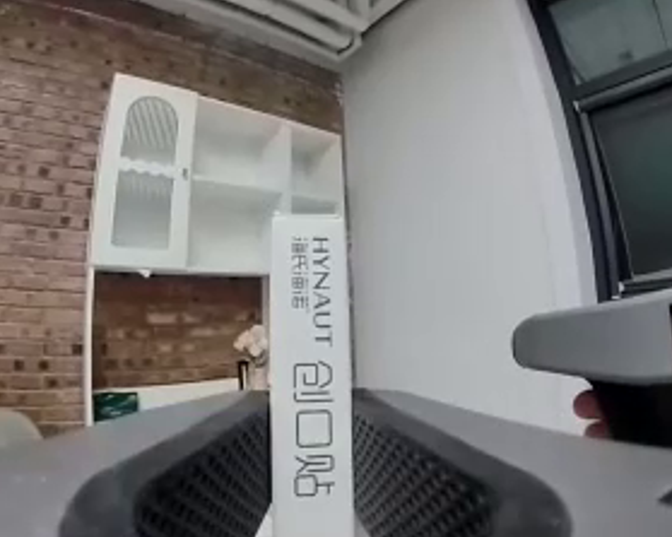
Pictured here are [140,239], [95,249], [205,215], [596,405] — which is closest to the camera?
[596,405]

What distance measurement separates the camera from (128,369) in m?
1.294

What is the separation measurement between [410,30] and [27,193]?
2.001m

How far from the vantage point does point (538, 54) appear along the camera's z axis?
127.1cm

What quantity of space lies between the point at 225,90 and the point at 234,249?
824mm

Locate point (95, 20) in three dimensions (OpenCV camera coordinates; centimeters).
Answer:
(-109.7, -109.9, 119.7)

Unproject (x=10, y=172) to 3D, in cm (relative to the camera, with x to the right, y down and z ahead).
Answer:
(-120.9, -31.5, 102.0)

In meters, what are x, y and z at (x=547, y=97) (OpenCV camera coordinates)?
(0.850, -0.641, 1.227)

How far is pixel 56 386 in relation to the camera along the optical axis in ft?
3.665

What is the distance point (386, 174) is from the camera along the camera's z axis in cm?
183.7

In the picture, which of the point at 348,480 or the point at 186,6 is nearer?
the point at 348,480

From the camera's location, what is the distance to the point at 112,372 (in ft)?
4.109

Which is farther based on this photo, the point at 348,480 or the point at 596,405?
the point at 596,405

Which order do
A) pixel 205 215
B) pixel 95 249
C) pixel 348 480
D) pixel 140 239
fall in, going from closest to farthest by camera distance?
1. pixel 348 480
2. pixel 95 249
3. pixel 140 239
4. pixel 205 215

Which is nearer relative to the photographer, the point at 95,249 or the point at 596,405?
the point at 596,405

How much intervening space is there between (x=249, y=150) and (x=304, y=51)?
33.48 inches

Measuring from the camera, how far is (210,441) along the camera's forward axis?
0.078m

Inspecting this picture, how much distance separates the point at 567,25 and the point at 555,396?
1.707 metres

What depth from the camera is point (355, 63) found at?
2.045 meters

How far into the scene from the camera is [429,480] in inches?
3.03

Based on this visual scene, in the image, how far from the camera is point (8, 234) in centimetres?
102.2

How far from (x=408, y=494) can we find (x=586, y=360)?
10.3 cm

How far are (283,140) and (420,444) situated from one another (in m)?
1.550
